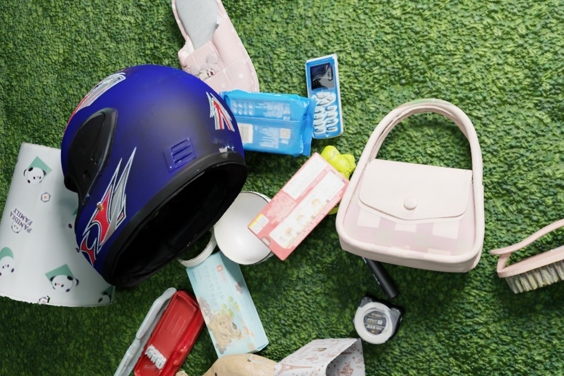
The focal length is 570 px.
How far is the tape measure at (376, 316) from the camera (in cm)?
85.2
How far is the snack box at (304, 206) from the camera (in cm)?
84.7
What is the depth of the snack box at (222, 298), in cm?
95.7
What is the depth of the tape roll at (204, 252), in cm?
97.0
